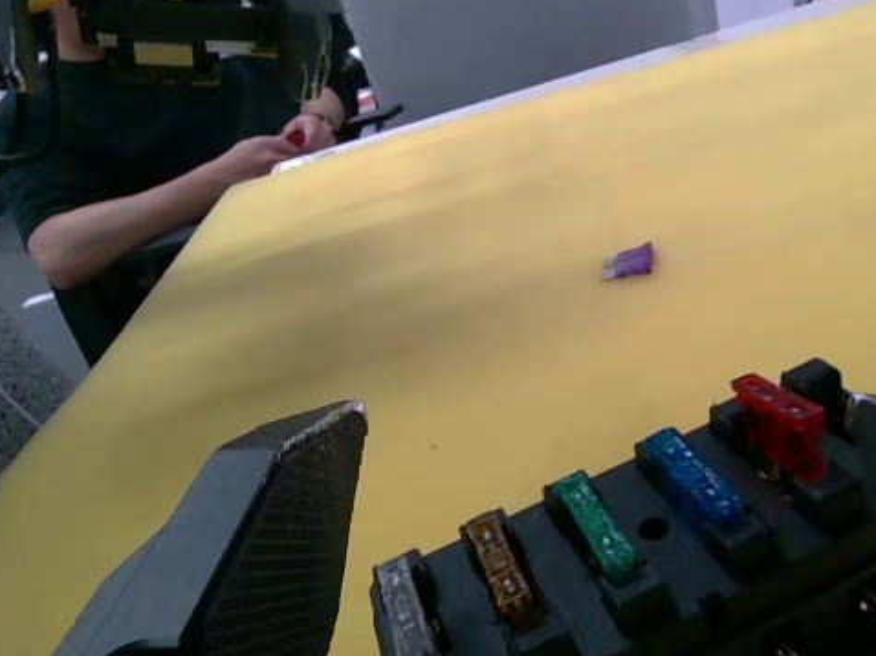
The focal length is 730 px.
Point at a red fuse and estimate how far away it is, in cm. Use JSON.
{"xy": [787, 426], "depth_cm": 11.5}
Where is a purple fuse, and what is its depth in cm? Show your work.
Position in the image: (631, 262)
Opposite edges: (603, 264), (652, 257)
Size in pixels = √((652 - 603)² + (264 - 257)²) = 49 px
Real size ≈ 1.7 cm
Depth = focal length × real size / size in pixels = 730 × 1.7 / 49 = 25.3 cm
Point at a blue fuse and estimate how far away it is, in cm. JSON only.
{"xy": [693, 486], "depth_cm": 11.5}
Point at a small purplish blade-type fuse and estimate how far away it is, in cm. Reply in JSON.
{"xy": [416, 647], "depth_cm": 9.7}
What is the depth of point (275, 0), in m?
0.239
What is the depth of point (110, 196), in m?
1.079
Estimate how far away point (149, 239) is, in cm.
103.8
